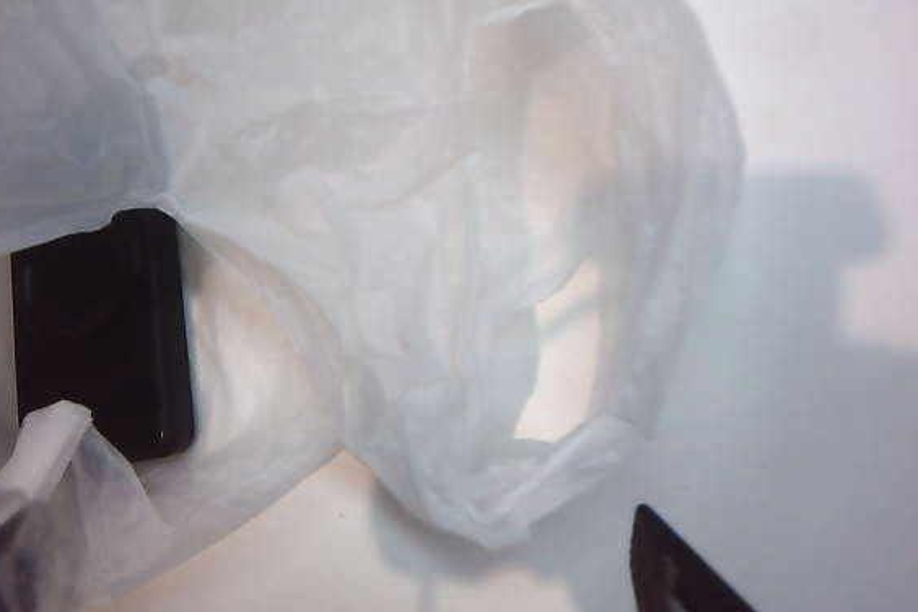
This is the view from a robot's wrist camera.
From the fingertips, how far forward (along the gripper axis) is the bag at 409,80? -> About 7.4 inches.
